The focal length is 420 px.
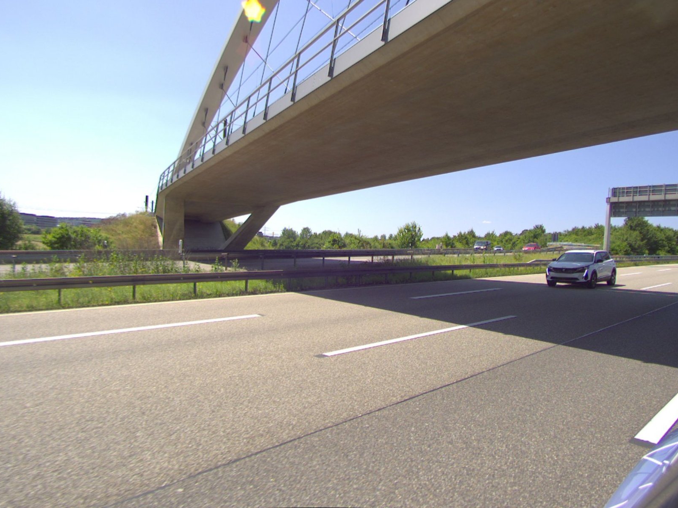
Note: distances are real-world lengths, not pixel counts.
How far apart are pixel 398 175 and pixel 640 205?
138 ft

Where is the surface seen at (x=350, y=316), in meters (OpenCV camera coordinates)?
(0.25, 1.37, 9.55)

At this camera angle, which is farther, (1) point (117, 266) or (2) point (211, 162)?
(2) point (211, 162)

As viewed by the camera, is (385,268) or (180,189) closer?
(385,268)

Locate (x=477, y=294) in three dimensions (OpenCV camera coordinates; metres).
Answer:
(4.82, 1.35, 15.00)

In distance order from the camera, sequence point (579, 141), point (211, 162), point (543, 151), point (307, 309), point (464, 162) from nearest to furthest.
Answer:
point (307, 309), point (579, 141), point (543, 151), point (464, 162), point (211, 162)

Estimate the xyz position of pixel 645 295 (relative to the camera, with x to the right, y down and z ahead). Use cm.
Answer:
(1060, 137, 1513)

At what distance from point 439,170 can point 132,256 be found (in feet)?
50.6

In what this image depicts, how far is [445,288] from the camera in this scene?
56.3 ft

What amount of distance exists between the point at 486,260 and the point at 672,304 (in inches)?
670

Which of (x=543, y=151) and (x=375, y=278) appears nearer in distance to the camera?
(x=543, y=151)

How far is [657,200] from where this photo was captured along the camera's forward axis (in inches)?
1977

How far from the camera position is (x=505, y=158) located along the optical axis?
19.5 metres

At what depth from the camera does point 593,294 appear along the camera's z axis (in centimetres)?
1523

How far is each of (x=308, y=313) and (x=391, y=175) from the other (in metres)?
15.9

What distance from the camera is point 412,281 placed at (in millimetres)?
21096

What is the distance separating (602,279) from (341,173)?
13.6 meters

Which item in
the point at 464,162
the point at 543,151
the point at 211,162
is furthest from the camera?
the point at 211,162

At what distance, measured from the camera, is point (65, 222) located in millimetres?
27969

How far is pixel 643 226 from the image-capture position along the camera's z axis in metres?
69.1

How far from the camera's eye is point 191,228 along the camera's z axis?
178 feet

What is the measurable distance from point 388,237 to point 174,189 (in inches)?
1310

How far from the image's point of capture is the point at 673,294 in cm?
1553
